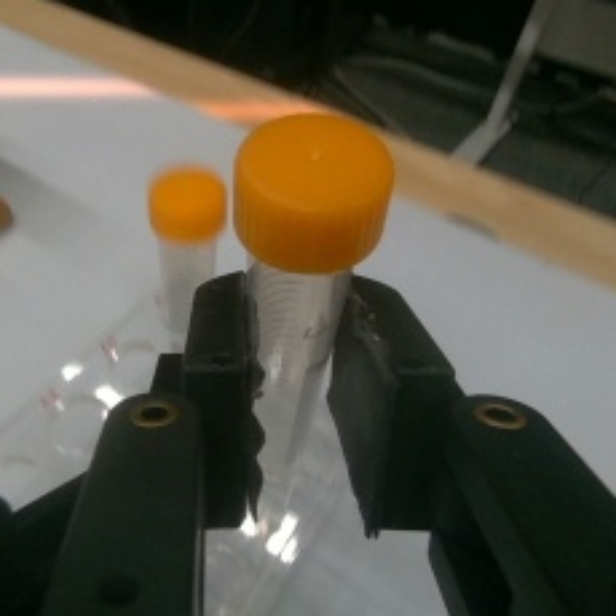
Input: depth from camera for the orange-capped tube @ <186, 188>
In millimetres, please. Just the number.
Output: 151
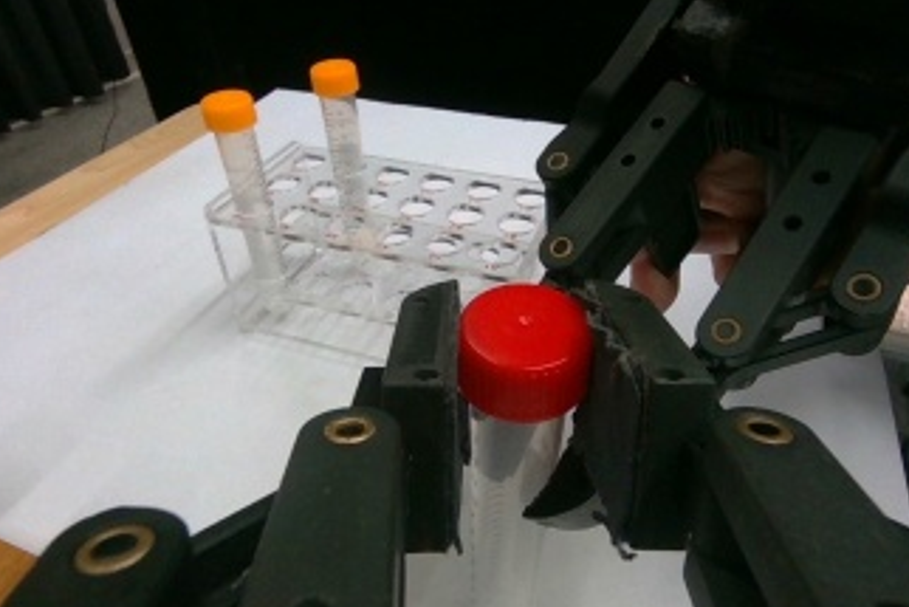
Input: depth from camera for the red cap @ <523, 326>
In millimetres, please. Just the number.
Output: 86
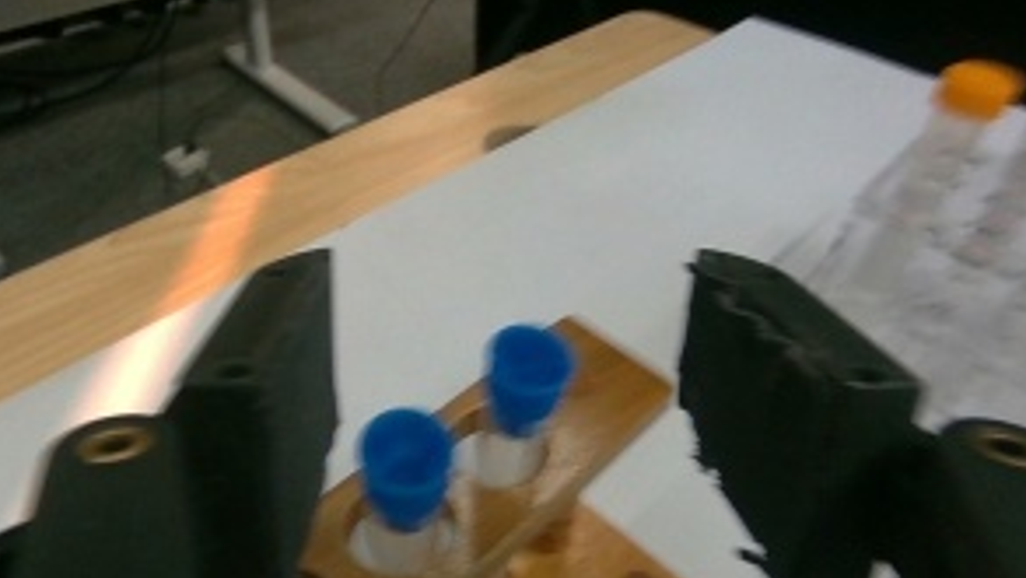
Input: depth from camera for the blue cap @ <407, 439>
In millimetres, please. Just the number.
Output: 128
